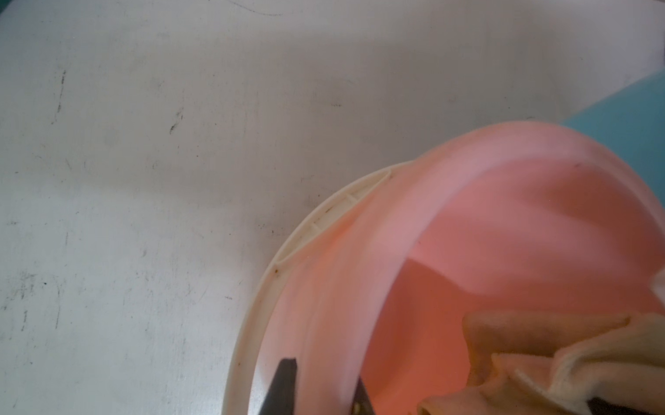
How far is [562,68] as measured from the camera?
1.348 feet

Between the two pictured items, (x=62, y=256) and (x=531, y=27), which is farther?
(x=531, y=27)

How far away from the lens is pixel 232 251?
0.856 ft

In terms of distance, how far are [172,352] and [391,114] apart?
0.302 m

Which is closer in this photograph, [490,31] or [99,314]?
[99,314]

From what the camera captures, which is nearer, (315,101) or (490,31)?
(315,101)

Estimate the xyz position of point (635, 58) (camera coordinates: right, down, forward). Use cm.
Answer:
(44.3, -20.6, 45.5)

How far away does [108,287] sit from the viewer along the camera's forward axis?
23.0 cm

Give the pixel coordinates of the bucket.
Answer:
[489,220]

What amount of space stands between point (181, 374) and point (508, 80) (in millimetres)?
469

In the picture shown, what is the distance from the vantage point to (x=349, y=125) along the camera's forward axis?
31.1cm

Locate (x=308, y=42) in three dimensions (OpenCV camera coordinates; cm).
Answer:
(-2.7, -16.5, 31.2)

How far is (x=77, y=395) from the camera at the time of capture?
0.215 m

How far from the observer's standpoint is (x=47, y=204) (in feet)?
0.742

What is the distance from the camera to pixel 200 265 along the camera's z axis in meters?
0.252

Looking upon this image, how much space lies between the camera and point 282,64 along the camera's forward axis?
0.987 feet

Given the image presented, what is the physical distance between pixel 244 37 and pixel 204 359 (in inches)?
11.34

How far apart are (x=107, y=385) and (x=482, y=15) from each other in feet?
1.783
